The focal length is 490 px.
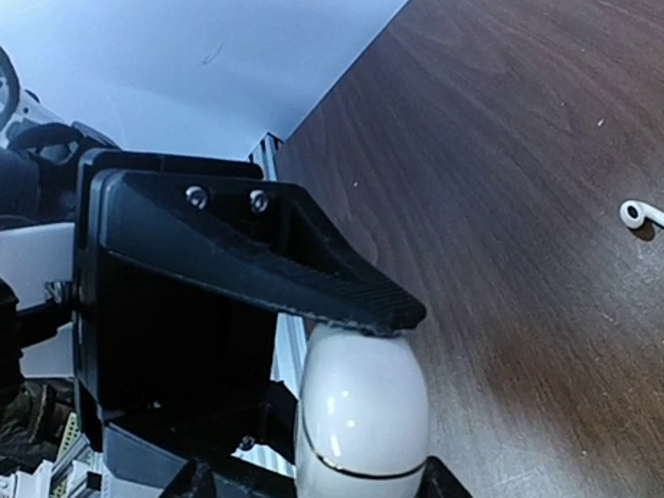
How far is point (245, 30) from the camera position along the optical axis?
1.943ft

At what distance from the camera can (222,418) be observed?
0.144 meters

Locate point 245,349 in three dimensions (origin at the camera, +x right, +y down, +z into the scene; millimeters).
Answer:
(-29, 34, 162)

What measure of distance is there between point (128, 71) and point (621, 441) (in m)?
0.664

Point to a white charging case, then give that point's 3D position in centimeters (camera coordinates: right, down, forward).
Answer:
(359, 435), at (0.5, 3.1, 7.8)

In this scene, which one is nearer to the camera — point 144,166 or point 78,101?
point 144,166

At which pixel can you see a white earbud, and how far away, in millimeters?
(647, 215), 224 millimeters

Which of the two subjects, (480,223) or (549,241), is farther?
(480,223)

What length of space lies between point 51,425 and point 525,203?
8.624ft

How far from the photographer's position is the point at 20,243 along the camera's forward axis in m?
0.114

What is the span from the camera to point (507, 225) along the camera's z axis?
1.001 ft

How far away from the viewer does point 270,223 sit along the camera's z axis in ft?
0.443

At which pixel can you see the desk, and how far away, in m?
(529,97), 0.333 m

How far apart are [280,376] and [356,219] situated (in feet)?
0.516

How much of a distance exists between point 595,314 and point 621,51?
0.183m

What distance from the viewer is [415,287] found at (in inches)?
13.74

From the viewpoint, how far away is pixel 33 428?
2.135 m

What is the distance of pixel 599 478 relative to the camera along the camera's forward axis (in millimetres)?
193

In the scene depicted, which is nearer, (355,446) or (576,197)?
(355,446)

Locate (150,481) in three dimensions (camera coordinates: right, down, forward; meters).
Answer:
(-0.050, 0.066, 0.120)
